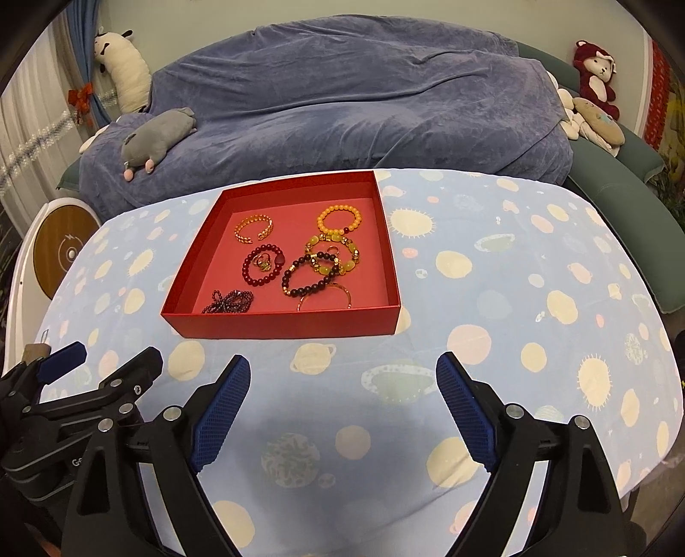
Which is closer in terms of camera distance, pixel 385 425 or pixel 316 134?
pixel 385 425

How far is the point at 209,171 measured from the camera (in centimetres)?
80.8

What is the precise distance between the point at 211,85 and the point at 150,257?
1207 millimetres

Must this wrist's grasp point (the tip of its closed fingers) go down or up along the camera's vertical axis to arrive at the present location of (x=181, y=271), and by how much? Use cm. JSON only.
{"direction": "up", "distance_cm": 5.6}

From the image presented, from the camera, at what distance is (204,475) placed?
173mm

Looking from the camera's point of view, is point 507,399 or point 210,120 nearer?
point 507,399

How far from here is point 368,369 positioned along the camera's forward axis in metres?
0.234

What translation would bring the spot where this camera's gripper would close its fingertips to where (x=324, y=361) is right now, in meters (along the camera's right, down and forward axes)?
(-0.019, 0.032, 0.113)

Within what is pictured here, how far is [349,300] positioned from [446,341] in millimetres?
109

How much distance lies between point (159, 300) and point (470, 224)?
0.458 metres

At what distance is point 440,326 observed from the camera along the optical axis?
0.833ft

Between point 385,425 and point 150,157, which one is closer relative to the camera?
point 385,425

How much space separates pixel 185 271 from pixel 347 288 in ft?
0.643

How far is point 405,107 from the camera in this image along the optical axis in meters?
0.895

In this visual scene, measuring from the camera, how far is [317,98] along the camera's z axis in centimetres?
96.8

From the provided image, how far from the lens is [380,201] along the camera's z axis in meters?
0.310

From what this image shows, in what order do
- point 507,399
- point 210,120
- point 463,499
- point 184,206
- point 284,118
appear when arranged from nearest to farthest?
point 463,499, point 507,399, point 184,206, point 284,118, point 210,120

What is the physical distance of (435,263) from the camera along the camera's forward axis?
30.5 cm

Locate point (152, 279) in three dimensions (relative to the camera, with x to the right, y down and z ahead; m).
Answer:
(-0.297, -0.013, 0.333)

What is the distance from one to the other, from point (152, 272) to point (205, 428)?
0.394 metres

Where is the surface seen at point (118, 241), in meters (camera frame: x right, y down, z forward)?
(-0.502, -0.104, 0.424)

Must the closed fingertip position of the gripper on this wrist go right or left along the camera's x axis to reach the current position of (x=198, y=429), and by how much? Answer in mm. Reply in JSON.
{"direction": "left", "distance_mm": 42}

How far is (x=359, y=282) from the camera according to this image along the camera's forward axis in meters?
0.296

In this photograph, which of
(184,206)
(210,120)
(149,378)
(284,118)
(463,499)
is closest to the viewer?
(149,378)

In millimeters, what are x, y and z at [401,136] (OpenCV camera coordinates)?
(190, -501, 764)

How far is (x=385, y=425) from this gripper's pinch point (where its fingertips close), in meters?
0.111

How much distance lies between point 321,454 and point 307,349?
0.101 meters
